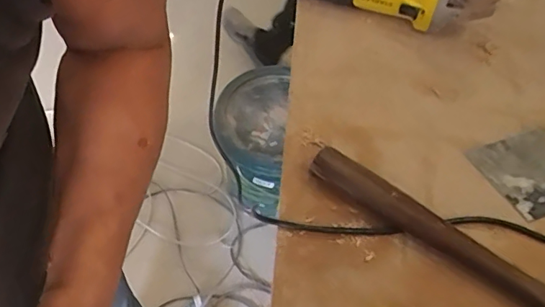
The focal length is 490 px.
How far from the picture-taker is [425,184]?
54.3 centimetres

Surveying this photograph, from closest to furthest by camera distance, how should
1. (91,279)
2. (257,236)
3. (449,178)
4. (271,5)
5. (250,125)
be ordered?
(91,279)
(449,178)
(250,125)
(257,236)
(271,5)

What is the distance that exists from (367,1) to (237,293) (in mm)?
808

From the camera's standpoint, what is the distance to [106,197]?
32.6cm

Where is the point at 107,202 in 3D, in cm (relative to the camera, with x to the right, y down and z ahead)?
(-11.3, 3.4, 32.6)

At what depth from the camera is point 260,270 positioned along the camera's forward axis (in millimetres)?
1249

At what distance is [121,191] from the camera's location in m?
0.333

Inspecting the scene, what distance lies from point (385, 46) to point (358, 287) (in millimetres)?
339

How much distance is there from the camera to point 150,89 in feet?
1.169

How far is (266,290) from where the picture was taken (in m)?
1.228

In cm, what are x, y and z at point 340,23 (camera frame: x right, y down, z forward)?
(8.9, -17.7, 69.2)

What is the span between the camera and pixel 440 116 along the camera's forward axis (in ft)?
2.050

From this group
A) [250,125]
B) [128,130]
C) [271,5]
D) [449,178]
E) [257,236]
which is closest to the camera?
[128,130]

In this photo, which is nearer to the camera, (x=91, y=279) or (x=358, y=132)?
(x=91, y=279)

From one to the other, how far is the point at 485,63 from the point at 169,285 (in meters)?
0.893

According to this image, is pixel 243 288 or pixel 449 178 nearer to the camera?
pixel 449 178

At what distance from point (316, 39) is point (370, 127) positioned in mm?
160

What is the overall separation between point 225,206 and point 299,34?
745 millimetres

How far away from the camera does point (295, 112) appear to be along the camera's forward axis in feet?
1.978

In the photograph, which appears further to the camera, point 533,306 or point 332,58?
point 332,58

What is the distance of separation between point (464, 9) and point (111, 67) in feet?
1.470

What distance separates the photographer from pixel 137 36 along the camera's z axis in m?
0.340

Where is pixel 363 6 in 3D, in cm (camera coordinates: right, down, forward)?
(12.0, -19.8, 68.6)
